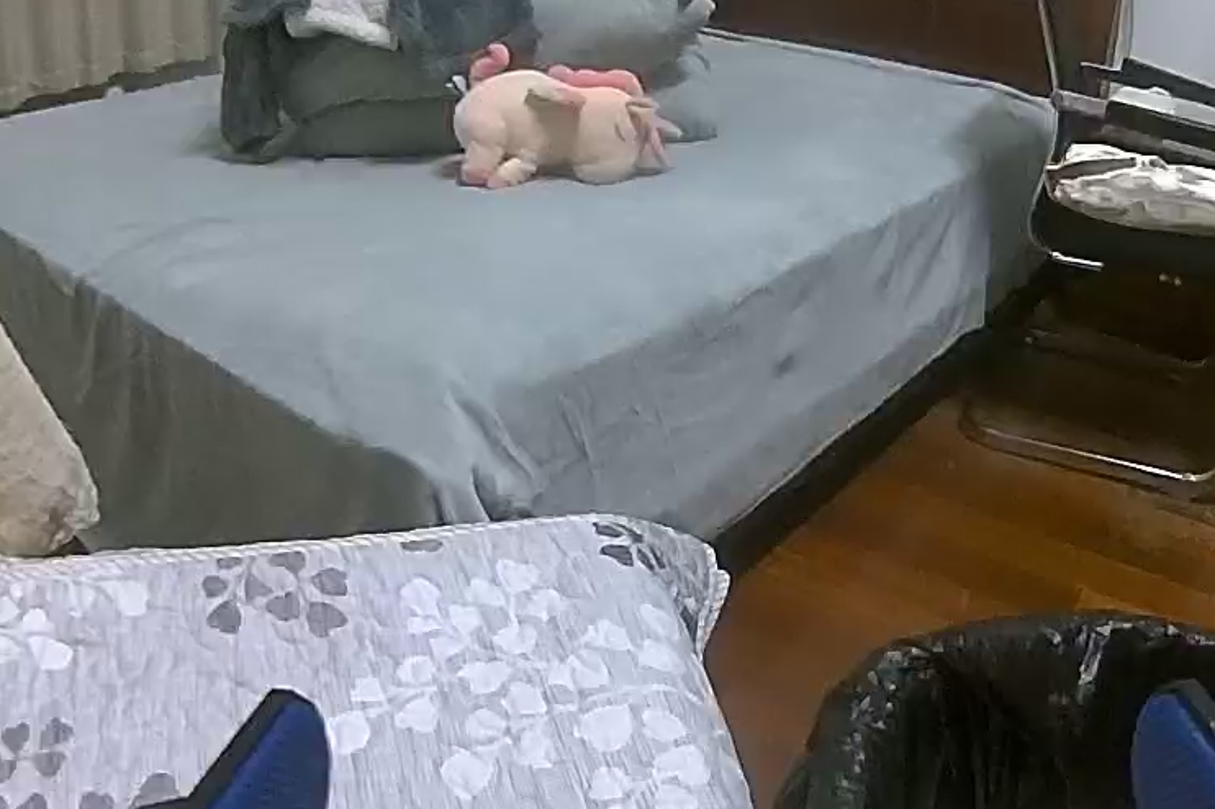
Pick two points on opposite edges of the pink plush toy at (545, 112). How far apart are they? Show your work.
Actual span ≈ 27.5 cm
Opposite edges: (453, 117), (653, 108)
Span in the image = sqrt((653 - 453)^2 + (117 - 108)^2) = 200 px
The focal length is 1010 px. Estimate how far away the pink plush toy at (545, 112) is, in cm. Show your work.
Depth = focal length * actual span / span in the image = 1010 * 27.5 / 200 = 138.9 cm
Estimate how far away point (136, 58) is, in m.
2.24
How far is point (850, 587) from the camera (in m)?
1.34
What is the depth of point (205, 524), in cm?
100.8
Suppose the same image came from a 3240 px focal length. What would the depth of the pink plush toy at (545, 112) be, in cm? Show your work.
Depth = focal length * actual span / span in the image = 3240 * 27.5 / 200 = 445.5 cm
